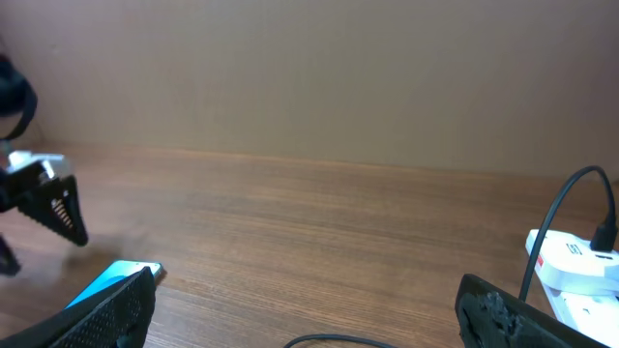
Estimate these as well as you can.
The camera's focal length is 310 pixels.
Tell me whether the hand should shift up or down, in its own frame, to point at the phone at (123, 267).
Move the gripper down.
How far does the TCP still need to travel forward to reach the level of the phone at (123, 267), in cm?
I'd say 21.8cm.
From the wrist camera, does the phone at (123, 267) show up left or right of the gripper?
Should be left.
